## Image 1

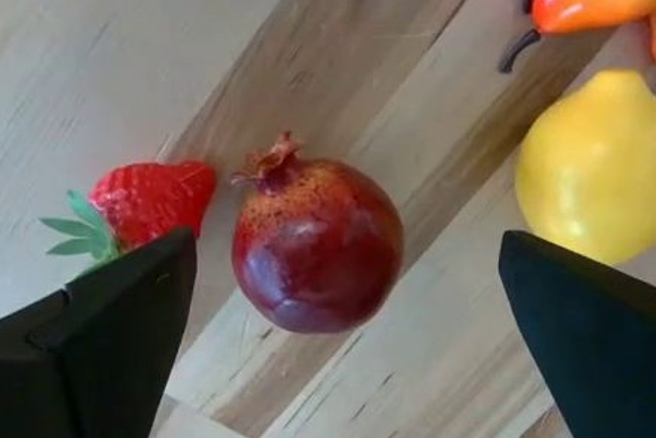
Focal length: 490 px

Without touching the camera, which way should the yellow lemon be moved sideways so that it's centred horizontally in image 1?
left
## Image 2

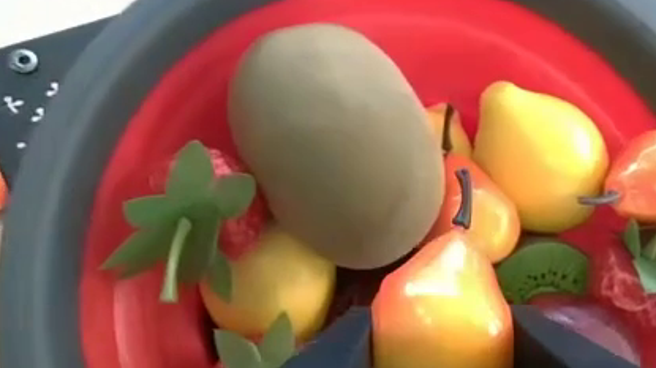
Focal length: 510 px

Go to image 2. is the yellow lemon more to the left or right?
right
